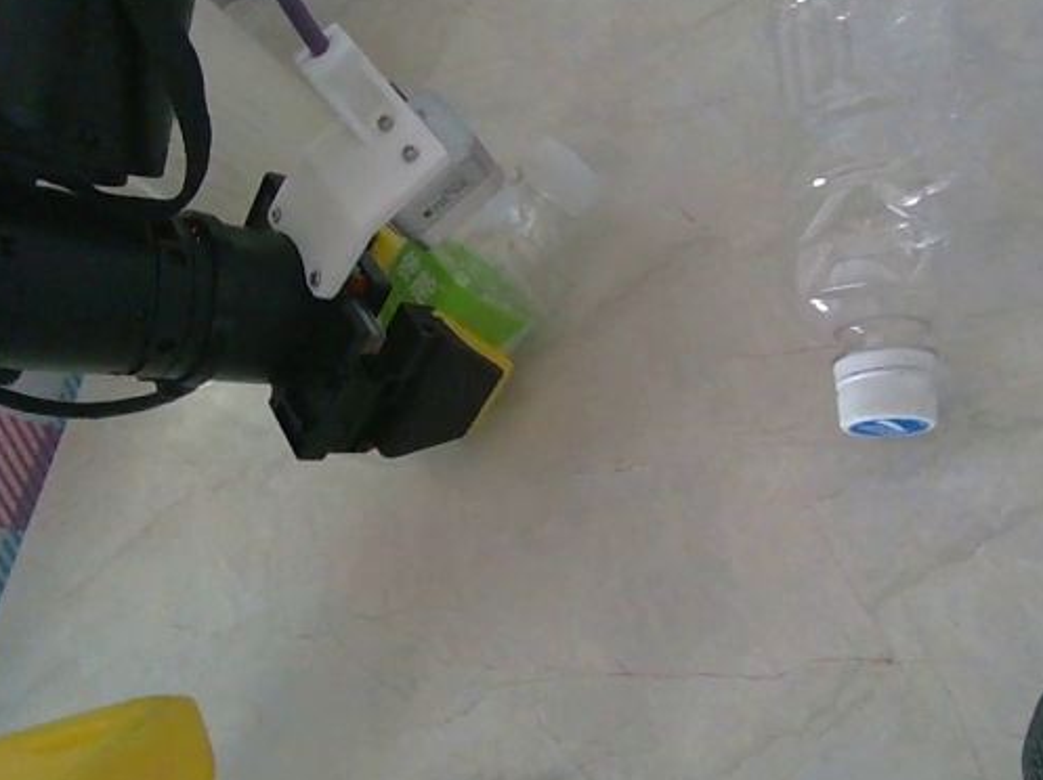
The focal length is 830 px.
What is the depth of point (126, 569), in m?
0.516
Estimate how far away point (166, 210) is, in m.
0.265
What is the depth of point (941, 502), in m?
0.267
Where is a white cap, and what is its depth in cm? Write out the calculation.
Location: (888, 388)
Opposite edges: (838, 393), (937, 393)
Apparent size = 937 - 838 = 99 px
True size ≈ 2.9 cm
Distance = focal length · true size / apparent size = 830 · 2.9 / 99 = 24.3 cm
